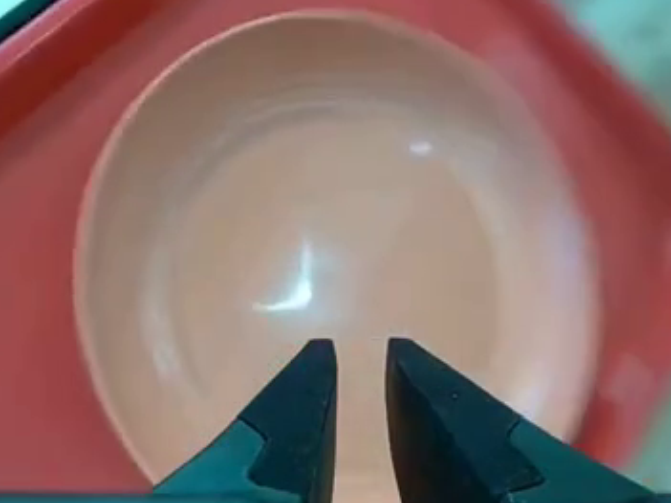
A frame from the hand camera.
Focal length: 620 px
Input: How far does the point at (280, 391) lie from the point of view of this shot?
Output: ~8.2 cm
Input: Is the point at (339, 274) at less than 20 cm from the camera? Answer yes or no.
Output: No
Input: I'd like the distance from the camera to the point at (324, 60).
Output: ~30.6 cm
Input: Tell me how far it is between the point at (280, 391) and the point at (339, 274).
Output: ~22.4 cm
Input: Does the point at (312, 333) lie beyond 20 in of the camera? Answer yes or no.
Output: No
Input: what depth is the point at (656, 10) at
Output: ~45.4 cm
